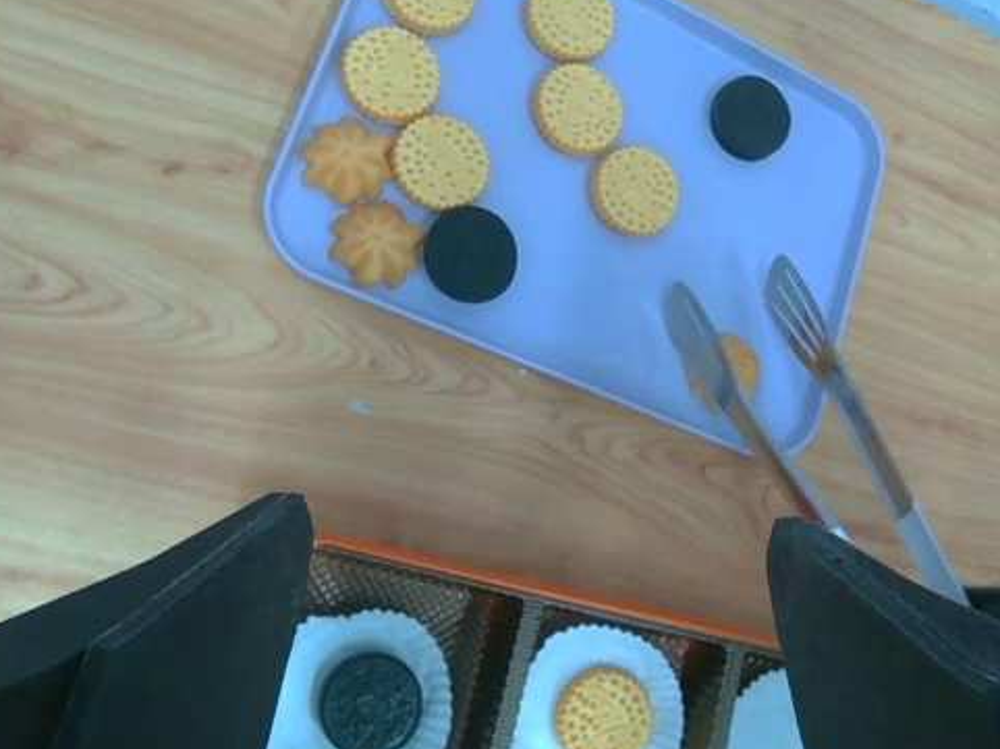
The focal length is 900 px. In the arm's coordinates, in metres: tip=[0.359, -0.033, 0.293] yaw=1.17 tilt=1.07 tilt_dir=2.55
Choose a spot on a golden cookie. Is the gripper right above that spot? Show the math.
Golden cookie: pixel (391, 75)
Spot straight below the gripper: (356, 543)
Gap right in the picture ≈ 0.009 m
Gap up in the picture ≈ 0.222 m
Picture right, in the arm's axes = (cos(yaw), sin(yaw)) = (cos(1.17), sin(1.17)) = (0.390, 0.921)
Picture up, in the arm's axes = (-sin(yaw), cos(yaw)) = (-0.921, 0.390)
Move = gap right × picture right + gap up × picture up = 0.009 × (0.390, 0.921) + 0.222 × (-0.921, 0.390) = (-0.201, 0.095) m
New position = tip + move = (0.359, -0.033) + (-0.201, 0.095) = (0.158, 0.062) m
Length of the move = √((-0.201)² + 0.095²) = 0.222 m
Lined up (within 0.02 m)? 0.222 ≥ 0.02, so no
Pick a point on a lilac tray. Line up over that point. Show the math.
Lilac tray: pixel (575, 324)
Spot straight below the gripper: (356, 543)
Gap right in the picture ≈ 0.112 m
Gap up in the picture ≈ 0.114 m
Picture right, in the arm's axes = (cos(yaw), sin(yaw)) = (cos(1.17), sin(1.17)) = (0.390, 0.921)
Picture up, in the arm's axes = (-sin(yaw), cos(yaw)) = (-0.921, 0.390)
Move = gap right × picture right + gap up × picture up = 0.112 × (0.390, 0.921) + 0.114 × (-0.921, 0.390) = (-0.061, 0.148) m
New position = tip + move = (0.359, -0.033) + (-0.061, 0.148) = (0.298, 0.115) m
Length of the move = √((-0.061)² + 0.148²) = 0.160 m
Already lined up (within 0.02 m)? 0.160 ≥ 0.02, so no
